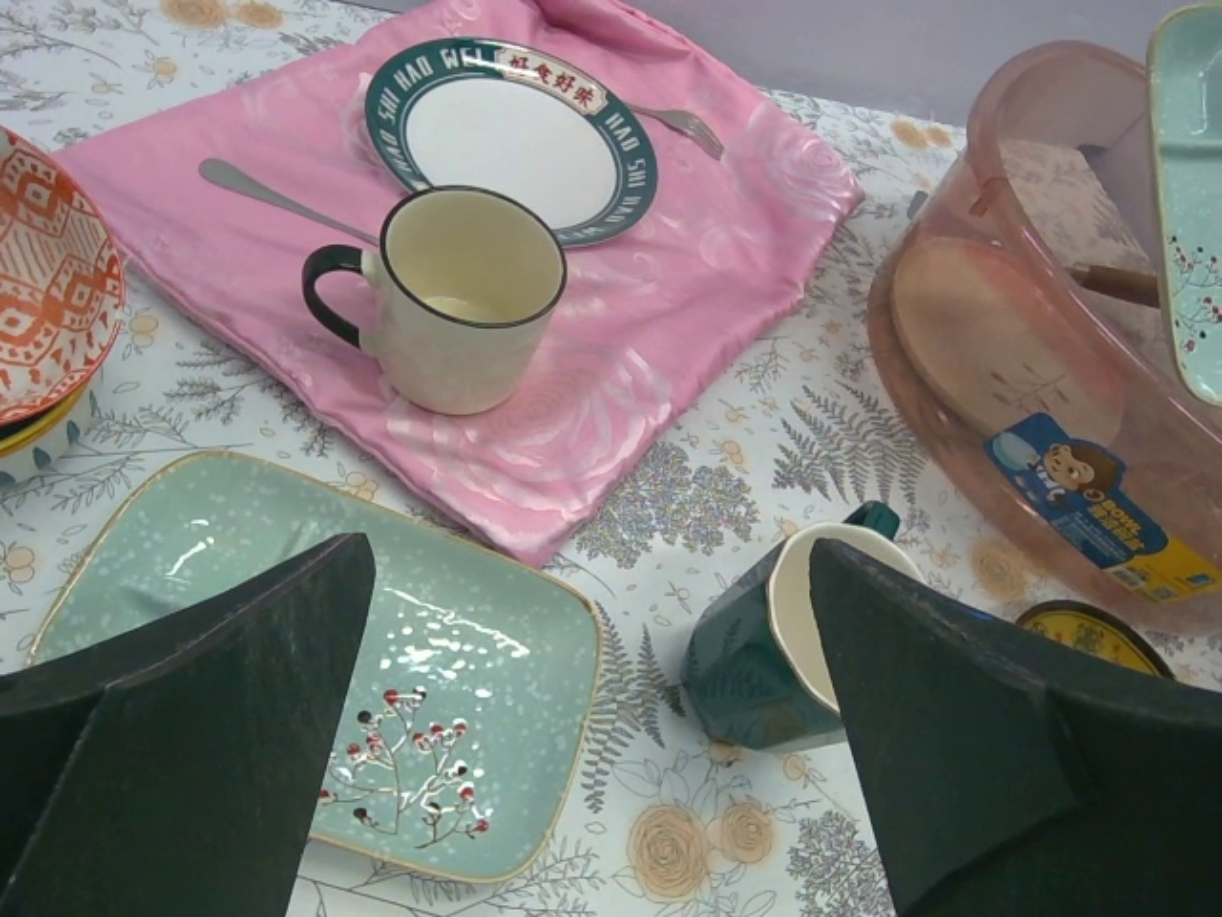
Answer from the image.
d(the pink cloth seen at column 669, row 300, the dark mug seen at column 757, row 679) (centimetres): 27.3
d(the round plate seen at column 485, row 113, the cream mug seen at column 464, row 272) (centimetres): 17.9
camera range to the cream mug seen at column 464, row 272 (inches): 16.2
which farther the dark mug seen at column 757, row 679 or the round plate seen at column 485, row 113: round plate
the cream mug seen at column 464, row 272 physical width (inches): 3.6
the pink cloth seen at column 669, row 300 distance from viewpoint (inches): 19.3
